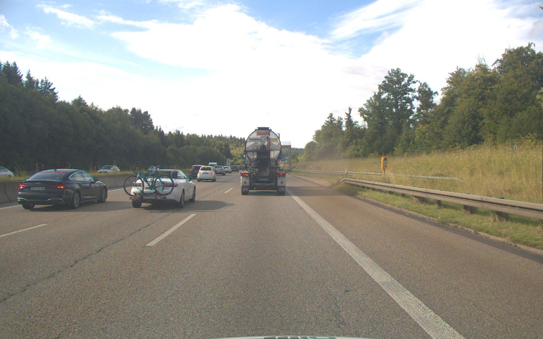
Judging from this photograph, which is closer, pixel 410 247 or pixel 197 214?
pixel 410 247

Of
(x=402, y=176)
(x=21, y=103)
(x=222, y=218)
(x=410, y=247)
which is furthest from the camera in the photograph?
(x=21, y=103)

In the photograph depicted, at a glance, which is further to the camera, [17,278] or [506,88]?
[506,88]

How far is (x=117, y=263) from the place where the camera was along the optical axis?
7.15 metres

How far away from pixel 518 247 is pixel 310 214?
6609 millimetres

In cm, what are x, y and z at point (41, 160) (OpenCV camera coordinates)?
(-3435, -94, 6703)

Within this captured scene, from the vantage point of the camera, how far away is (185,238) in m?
9.78

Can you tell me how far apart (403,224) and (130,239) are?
697 cm

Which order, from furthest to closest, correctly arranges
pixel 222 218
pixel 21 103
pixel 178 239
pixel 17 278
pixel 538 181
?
1. pixel 21 103
2. pixel 538 181
3. pixel 222 218
4. pixel 178 239
5. pixel 17 278

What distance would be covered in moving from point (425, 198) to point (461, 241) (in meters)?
7.94

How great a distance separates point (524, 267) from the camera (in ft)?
23.1

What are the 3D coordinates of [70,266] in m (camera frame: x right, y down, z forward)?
(-3.13, 1.45, 6.95)

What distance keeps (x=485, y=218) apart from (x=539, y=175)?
7.74m

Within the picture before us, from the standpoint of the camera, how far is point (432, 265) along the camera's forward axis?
712 centimetres

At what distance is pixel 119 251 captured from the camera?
822 cm

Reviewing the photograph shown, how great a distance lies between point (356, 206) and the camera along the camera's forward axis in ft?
58.0

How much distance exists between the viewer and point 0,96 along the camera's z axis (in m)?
54.7

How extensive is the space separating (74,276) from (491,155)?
2200 centimetres

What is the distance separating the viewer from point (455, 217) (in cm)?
1283

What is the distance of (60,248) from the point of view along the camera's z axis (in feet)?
27.5

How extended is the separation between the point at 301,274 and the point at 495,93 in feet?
237

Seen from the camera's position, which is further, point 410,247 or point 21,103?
point 21,103

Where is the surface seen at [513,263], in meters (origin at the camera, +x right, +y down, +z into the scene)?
(3.83, 1.49, 7.35)
